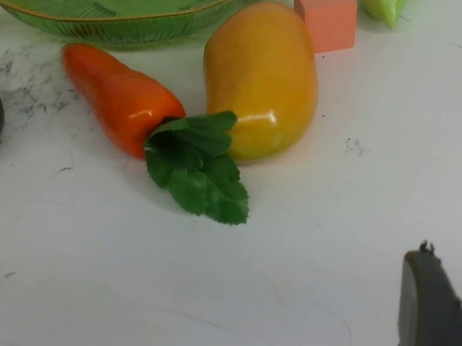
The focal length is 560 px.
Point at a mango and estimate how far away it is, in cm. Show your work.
Pixel: (259, 64)
Edge pixels: (205, 88), (316, 73)
Apparent size = √((316 − 205)² + (88 − 73)²) = 112 px
Real size ≈ 6.1 cm
Depth = focal length × real size ÷ apparent size = 560 × 6.1 ÷ 112 = 30.5 cm
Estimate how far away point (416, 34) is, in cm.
40.0
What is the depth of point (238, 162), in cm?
31.6
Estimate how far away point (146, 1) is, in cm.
45.6
